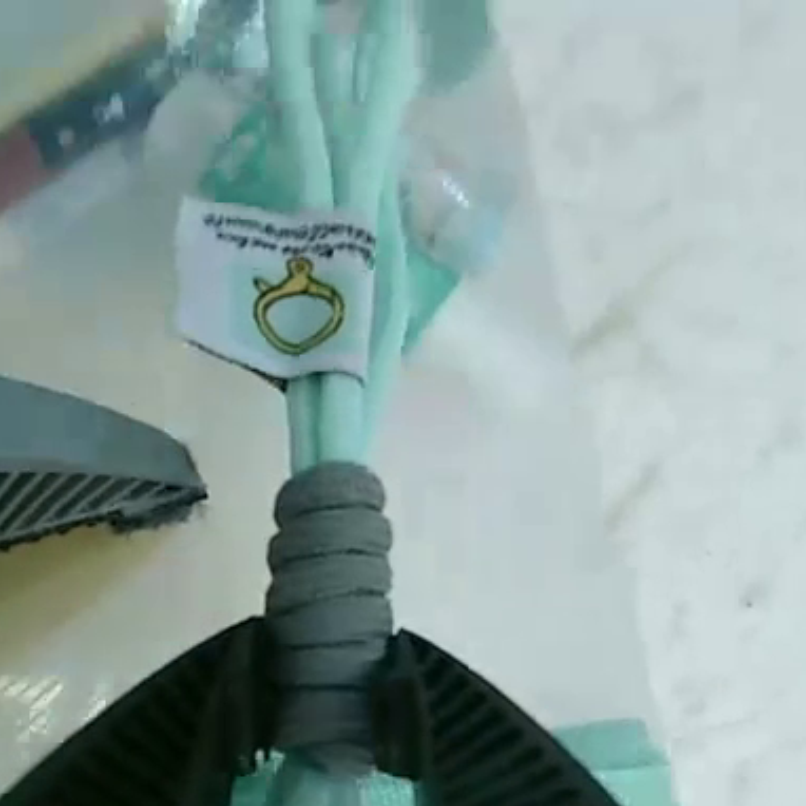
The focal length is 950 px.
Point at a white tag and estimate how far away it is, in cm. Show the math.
Pixel: (275, 285)
Edge pixels: (179, 283), (373, 301)
Size in the image = √((373 - 179)² + (301 - 283)²) = 195 px
Real size ≈ 2.9 cm
Distance from the camera = focal length · real size / size in the image = 950 · 2.9 / 195 = 14.1 cm
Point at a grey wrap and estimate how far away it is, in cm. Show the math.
Pixel: (330, 621)
Edge pixels: (329, 463), (329, 769)
Size in the image = 769 - 463 = 306 px
Real size ≈ 4.2 cm
Distance from the camera = focal length · real size / size in the image = 950 · 4.2 / 306 = 13.0 cm
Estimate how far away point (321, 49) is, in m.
0.155
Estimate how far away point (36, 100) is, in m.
0.212
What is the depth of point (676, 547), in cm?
25.3
